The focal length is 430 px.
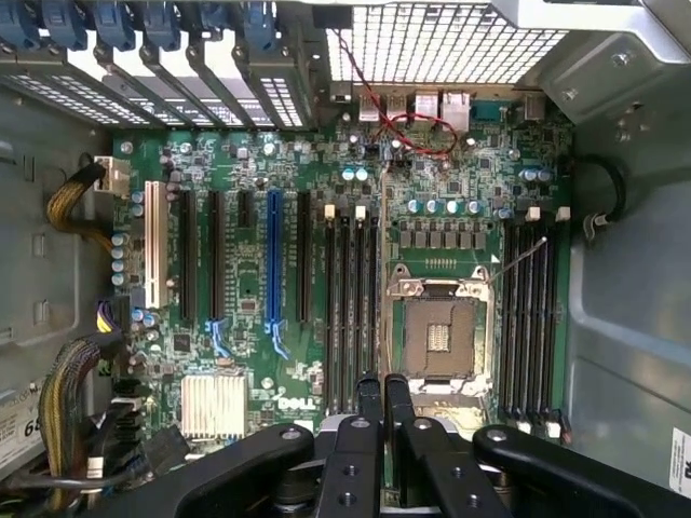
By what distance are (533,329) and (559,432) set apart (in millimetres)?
71

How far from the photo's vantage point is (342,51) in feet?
0.706

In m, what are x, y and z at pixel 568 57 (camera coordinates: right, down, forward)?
(0.111, -0.102, 0.208)

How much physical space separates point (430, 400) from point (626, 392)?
0.384 feet

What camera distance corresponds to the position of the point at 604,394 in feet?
0.845

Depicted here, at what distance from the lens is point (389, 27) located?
0.185m

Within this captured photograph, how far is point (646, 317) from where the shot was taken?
22.4cm

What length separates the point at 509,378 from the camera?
30.0 centimetres

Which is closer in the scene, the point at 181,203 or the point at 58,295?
the point at 58,295

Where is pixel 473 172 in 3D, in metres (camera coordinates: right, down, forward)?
(0.090, -0.064, 0.296)

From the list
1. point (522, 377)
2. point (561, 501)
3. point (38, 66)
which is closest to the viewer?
point (561, 501)

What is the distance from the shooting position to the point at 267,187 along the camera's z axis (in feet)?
0.976

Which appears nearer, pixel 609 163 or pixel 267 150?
pixel 609 163

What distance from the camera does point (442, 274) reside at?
299 mm

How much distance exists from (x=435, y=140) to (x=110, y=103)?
0.204 m

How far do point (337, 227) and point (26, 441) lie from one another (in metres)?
0.222

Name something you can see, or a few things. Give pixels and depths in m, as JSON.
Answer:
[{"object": "ram", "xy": [374, 291], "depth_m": 0.297}, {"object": "socket", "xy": [441, 336], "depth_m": 0.299}]

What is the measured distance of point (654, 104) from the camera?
198 millimetres
